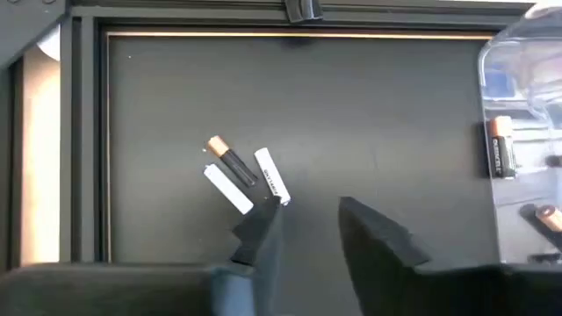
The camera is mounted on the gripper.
- Which way should I slide the crop box to centre the dark copper-ended battery at (x=543, y=214), left or right?
A: left
B: right
- B
- Viewing the camera frame correctly, on which side of the gripper is the dark Duracell at (x=219, y=147), left or right?
A: right
B: left
- B
- Should the gripper head left in the camera's view if it wants to get sideways closer to the dark Duracell at (x=219, y=147)?
A: yes
B: no
- A
- Ranking the objects by how close they appear to the image's bottom edge, closest first, does the dark copper-ended battery at (x=543, y=214) rank above the dark Duracell at (x=219, y=147)?
A: no
B: yes
- B
- If you stood in front of the camera looking at it, would the dark copper-ended battery at (x=543, y=214) be on your left?
A: no
B: yes
- B
